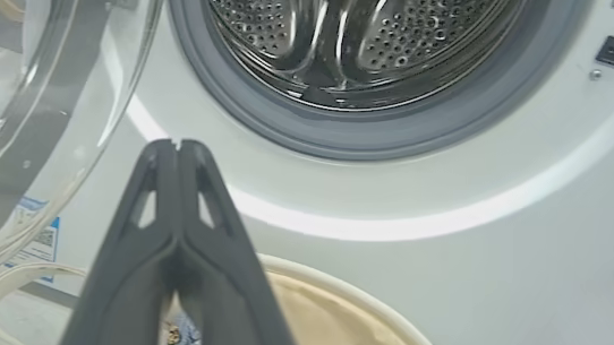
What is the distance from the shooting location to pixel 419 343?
549mm

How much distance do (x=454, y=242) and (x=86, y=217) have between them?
372 mm

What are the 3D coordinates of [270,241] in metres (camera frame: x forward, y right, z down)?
(0.598, -0.040, 0.071)

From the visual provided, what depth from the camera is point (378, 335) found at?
577 millimetres

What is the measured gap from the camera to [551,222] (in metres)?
0.558

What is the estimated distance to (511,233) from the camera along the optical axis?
56.8 centimetres

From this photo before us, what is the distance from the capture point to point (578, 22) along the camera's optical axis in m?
0.476

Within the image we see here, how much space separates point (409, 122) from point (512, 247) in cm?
14.9

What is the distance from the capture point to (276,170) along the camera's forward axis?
574 millimetres

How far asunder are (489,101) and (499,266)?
0.545 ft

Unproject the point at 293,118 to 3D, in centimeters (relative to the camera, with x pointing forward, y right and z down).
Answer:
(55.2, -1.4, -5.2)

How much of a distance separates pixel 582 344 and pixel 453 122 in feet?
2.012

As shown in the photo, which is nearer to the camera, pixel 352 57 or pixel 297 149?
pixel 297 149

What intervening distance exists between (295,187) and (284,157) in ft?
0.113

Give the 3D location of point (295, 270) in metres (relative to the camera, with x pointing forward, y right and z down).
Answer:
(0.579, -0.015, 0.096)

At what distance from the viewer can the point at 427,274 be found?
603mm

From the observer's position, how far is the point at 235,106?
21.16 inches

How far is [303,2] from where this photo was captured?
2.776 feet

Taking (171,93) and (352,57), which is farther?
(352,57)

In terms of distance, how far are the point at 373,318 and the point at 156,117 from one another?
28.2cm
